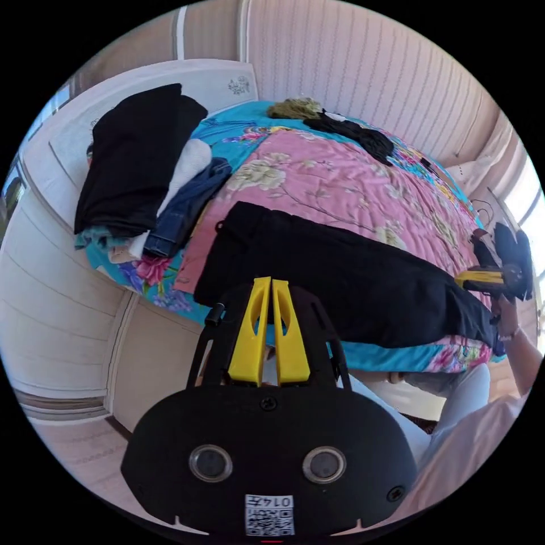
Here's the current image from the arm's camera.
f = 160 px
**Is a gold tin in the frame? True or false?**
false

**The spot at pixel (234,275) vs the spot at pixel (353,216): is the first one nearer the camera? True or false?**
true

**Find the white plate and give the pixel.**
I can't see the white plate here.

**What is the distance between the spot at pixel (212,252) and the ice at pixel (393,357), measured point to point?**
I don't see the ice anywhere in the frame.

